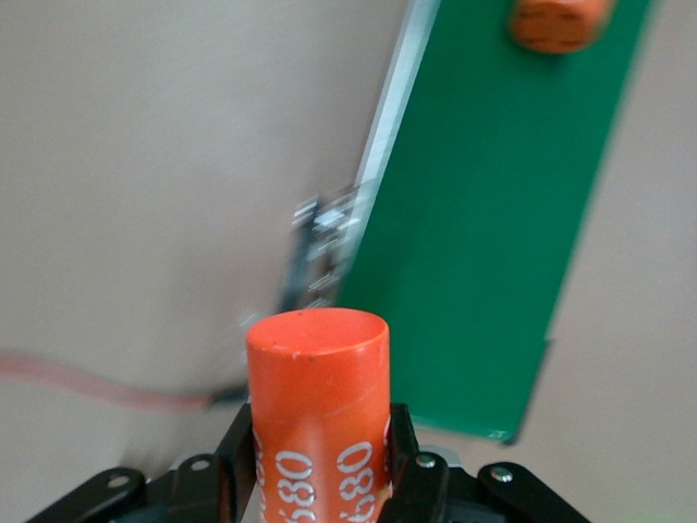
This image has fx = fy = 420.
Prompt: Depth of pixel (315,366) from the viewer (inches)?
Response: 4.5 inches.

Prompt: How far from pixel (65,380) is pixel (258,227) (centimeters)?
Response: 15.8 centimeters.

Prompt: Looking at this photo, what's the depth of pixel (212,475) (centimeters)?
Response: 11.0 centimeters.

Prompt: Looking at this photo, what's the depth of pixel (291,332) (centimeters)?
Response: 13.2 centimeters.

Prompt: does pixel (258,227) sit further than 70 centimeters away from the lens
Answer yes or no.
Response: No.

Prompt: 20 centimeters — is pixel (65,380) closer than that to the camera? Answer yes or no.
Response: No.

